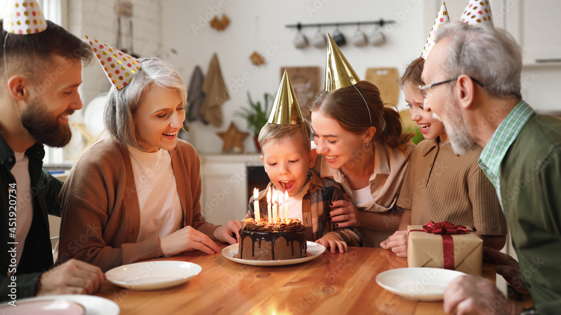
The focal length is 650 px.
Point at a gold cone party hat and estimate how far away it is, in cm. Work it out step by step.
Position in the image: (338, 68)
Edges: (327, 33), (343, 87)
Size in the image = √((343 − 327)² + (87 − 33)²) = 56 px
True size ≈ 18.4 cm
Depth = focal length × true size ÷ size in the image = 650 × 18.4 ÷ 56 = 213.6 cm
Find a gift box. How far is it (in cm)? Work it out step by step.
Position in the image: (445, 247)
Edges: (407, 240), (482, 254)
Size in the image = √((482 − 407)² + (254 − 240)²) = 76 px
True size ≈ 18.3 cm
Depth = focal length × true size ÷ size in the image = 650 × 18.3 ÷ 76 = 156.5 cm
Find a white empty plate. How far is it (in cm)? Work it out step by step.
Position in the image: (152, 274)
Edges: (107, 278), (202, 269)
Size in the image = √((202 − 107)² + (278 − 269)²) = 95 px
True size ≈ 22.9 cm
Depth = focal length × true size ÷ size in the image = 650 × 22.9 ÷ 95 = 156.7 cm
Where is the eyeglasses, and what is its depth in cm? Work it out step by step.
Position in the image: (442, 82)
Edges: (419, 89), (478, 80)
Size in the image = √((478 − 419)² + (89 − 80)²) = 60 px
True size ≈ 14.6 cm
Depth = focal length × true size ÷ size in the image = 650 × 14.6 ÷ 60 = 158.2 cm
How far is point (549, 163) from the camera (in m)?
1.321
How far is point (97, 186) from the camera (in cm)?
180.4
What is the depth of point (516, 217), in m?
1.382
